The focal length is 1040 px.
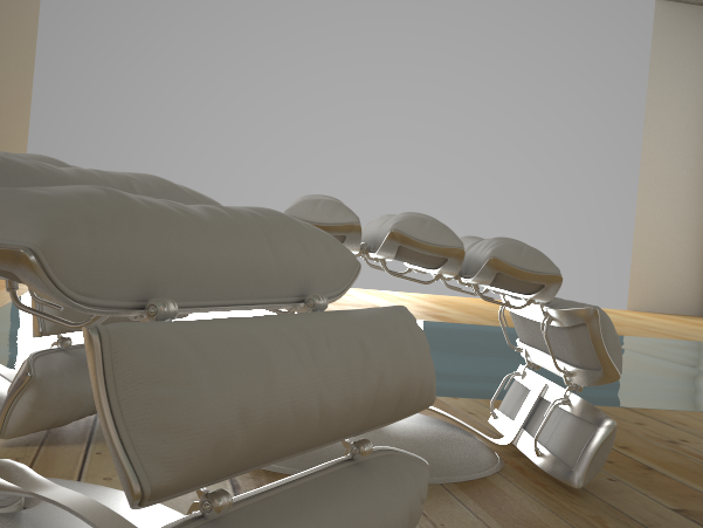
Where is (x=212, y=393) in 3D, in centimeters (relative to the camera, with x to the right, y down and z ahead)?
(-10, 9, 73)

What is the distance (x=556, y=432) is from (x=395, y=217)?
0.45 metres

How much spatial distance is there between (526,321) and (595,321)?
1.11 ft

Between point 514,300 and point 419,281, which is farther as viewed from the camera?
point 514,300

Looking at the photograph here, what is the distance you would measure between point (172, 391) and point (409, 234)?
2.99 feet

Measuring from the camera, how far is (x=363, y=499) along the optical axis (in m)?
1.02

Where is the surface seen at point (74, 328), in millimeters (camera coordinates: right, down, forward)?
(-220, 51, 835)

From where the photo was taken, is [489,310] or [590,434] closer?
[590,434]

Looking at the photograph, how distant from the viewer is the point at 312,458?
163 centimetres

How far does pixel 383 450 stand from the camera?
3.77 feet

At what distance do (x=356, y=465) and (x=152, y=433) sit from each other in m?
0.42

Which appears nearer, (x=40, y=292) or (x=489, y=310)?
(x=40, y=292)

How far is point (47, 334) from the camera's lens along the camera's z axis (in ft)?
5.28

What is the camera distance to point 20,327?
3272mm

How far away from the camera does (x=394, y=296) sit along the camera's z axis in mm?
6998

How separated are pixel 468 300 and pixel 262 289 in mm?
6459

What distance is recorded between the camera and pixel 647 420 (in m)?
2.47

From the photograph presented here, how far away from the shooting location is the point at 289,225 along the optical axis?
3.61 ft

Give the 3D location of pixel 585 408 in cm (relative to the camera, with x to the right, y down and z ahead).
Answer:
(38, 23, 166)

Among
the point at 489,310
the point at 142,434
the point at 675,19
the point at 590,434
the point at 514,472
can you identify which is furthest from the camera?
the point at 675,19

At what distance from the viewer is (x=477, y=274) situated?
1.63 meters

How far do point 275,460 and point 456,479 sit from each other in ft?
2.61

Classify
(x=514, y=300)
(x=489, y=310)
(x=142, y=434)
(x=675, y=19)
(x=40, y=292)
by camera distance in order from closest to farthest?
(x=142, y=434) < (x=40, y=292) < (x=514, y=300) < (x=489, y=310) < (x=675, y=19)
